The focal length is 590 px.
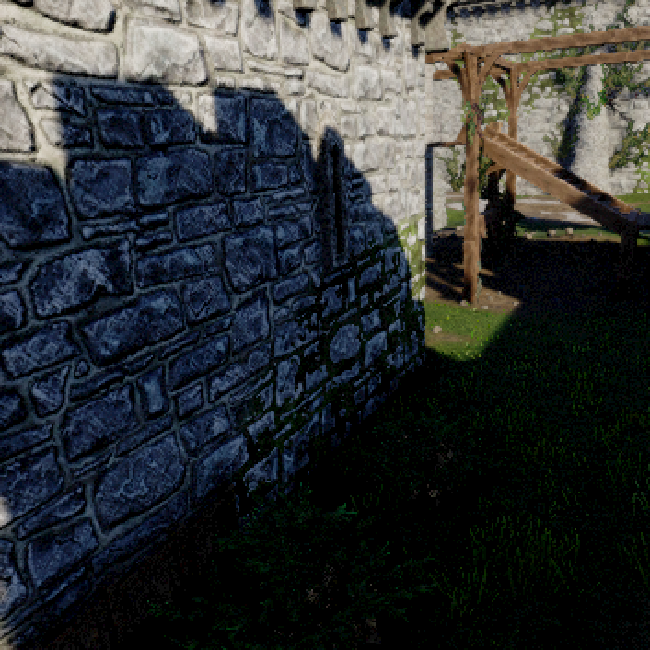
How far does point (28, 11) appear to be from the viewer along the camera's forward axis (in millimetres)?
5084

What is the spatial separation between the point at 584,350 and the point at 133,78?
1240 centimetres

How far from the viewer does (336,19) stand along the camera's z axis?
30.1ft

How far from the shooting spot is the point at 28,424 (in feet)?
17.7

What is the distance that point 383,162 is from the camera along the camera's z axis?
1154 cm

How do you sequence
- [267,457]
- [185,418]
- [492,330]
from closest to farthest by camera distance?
1. [185,418]
2. [267,457]
3. [492,330]

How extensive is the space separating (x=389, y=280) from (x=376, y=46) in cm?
441

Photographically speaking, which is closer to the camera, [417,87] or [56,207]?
[56,207]

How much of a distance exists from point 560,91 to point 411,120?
34775 millimetres

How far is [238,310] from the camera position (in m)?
7.94

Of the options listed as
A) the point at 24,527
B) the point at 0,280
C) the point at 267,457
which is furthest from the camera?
the point at 267,457

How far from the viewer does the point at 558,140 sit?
139ft

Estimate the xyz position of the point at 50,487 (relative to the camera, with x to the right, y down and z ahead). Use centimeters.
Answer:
(-260, 155, 566)

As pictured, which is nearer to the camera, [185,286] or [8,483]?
[8,483]

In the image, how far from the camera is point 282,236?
870cm

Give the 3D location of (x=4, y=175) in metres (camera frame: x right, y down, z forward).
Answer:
(-2.65, -1.23, 5.02)

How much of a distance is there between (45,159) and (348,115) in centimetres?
597

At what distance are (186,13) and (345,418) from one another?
713cm

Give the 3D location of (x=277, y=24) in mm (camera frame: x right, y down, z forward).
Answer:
(-632, -4047, 8111)

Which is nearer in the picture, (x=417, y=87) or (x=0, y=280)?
(x=0, y=280)

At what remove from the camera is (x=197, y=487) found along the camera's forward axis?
7.54 metres

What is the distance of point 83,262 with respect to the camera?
5.76m

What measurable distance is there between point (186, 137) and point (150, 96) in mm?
634
